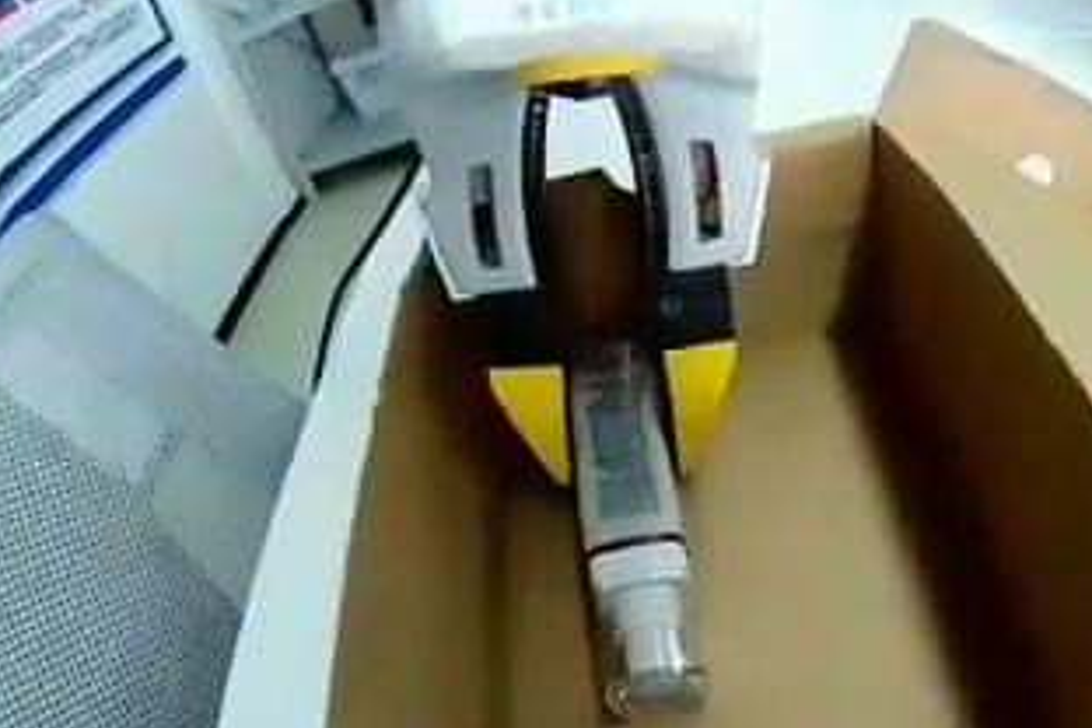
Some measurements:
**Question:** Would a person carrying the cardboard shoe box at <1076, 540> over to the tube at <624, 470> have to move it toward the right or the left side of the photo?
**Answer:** left

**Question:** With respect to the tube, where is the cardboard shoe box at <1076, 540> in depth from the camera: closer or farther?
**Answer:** closer

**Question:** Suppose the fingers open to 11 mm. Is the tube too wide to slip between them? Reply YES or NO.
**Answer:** YES

